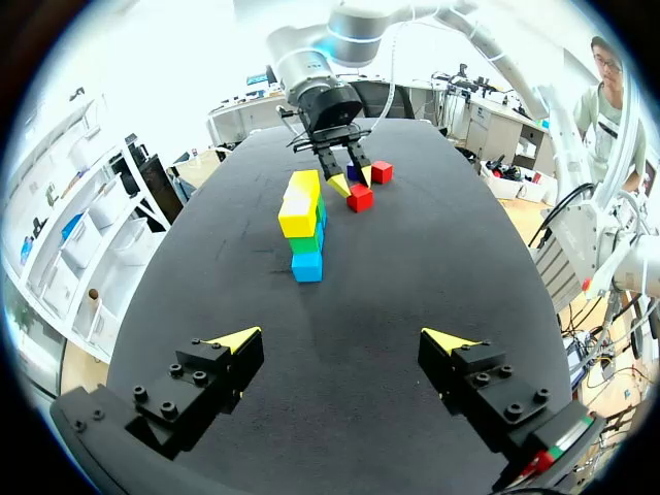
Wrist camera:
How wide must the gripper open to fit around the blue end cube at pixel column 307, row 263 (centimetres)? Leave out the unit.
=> 3.4
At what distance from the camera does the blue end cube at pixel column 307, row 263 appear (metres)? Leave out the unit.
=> 0.238
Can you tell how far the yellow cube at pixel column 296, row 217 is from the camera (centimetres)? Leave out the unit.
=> 20.4
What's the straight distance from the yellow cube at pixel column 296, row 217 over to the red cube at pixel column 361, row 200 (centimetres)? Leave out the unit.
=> 14.9
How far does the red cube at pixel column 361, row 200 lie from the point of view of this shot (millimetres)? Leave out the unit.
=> 324
